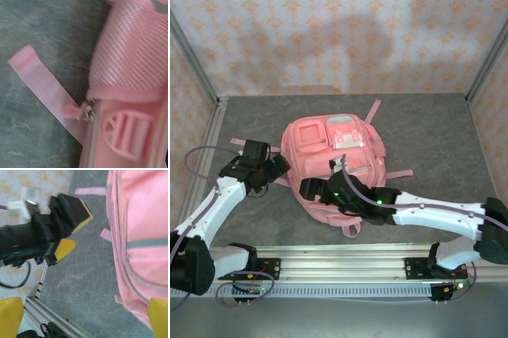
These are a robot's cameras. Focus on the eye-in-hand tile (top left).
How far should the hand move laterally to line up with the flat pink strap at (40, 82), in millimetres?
left by 35mm

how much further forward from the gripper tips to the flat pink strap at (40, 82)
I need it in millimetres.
104mm

